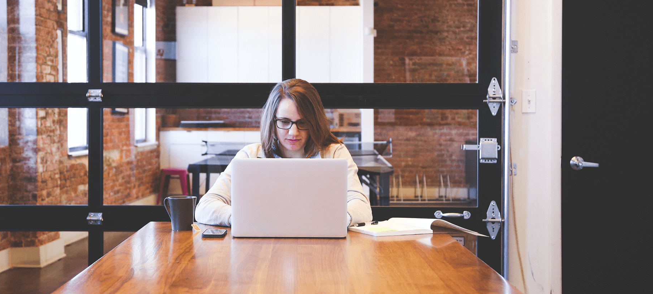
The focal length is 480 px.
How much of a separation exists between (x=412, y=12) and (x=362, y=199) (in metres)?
1.32

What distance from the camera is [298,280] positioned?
1.00 meters

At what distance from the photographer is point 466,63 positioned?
2.51m

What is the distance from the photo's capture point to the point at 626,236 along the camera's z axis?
2.29 m

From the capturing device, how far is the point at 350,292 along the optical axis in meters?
0.93

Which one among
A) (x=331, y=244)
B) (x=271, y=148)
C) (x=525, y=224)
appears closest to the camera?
(x=331, y=244)

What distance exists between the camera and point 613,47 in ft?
7.59

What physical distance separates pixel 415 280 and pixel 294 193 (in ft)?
1.53

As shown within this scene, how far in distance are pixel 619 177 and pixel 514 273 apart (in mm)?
705

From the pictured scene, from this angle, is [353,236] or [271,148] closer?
[353,236]

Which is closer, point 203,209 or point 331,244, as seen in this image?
point 331,244

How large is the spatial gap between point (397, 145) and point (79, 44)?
70.4 inches

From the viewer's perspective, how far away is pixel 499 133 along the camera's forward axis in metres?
2.49

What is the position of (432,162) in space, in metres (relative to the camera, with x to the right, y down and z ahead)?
(0.57, 0.09, 2.57)

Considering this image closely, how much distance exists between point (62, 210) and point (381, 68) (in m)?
1.89

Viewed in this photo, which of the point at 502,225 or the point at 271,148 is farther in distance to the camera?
the point at 502,225

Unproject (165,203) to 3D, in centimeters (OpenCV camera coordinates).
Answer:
(-53, 19, 156)

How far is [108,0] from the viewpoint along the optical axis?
8.31ft

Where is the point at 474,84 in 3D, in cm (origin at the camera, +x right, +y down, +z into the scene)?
(77, -33, 249)

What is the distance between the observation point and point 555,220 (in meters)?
2.38

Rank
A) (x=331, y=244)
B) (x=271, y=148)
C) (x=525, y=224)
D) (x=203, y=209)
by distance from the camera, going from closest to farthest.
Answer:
(x=331, y=244)
(x=203, y=209)
(x=271, y=148)
(x=525, y=224)

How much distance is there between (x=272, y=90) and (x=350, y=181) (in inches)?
21.9

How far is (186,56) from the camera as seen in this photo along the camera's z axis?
2.57 m
